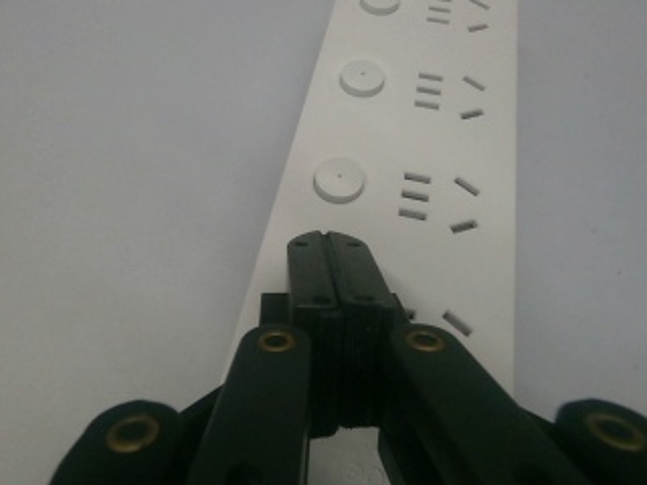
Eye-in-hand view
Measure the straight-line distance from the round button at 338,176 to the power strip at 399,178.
approx. 1.9 cm
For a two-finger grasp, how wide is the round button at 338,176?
approx. 1.5 cm
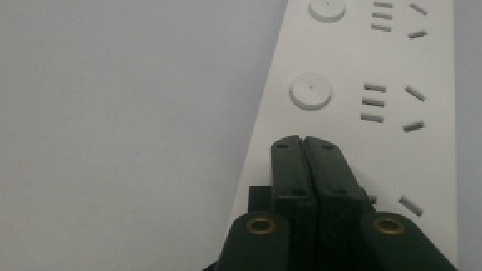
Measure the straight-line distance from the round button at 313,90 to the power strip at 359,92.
approx. 1.8 cm
